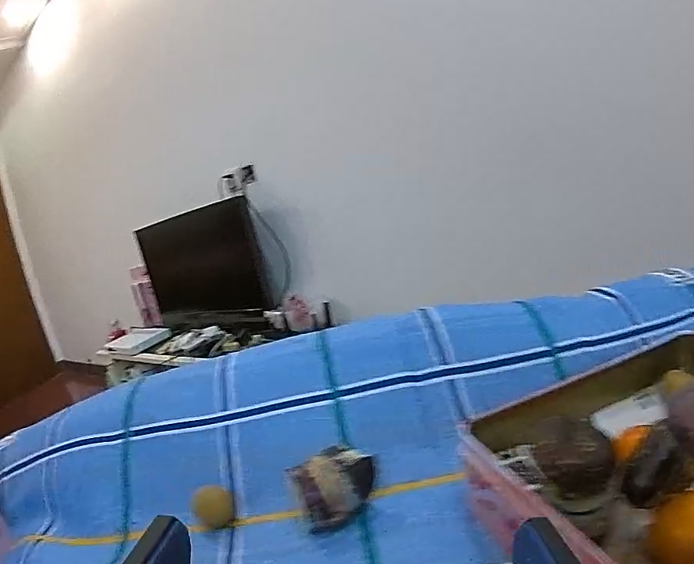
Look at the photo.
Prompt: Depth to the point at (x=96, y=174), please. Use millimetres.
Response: Roughly 2519 millimetres.

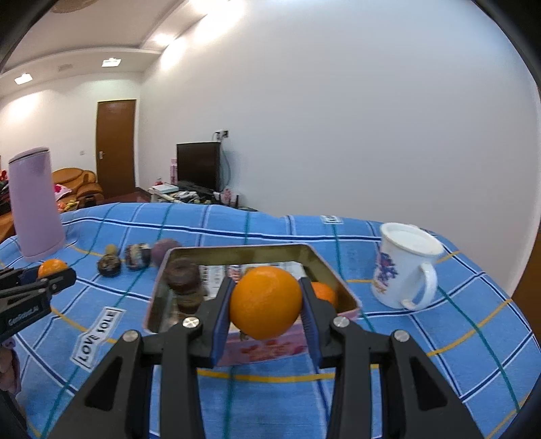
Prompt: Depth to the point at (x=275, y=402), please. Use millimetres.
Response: Roughly 124 millimetres.

